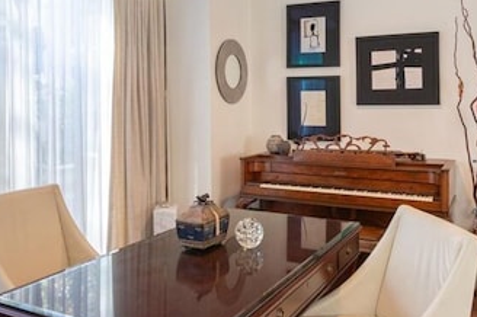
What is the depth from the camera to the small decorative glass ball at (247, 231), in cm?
206.8
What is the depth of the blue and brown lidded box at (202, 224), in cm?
203.1
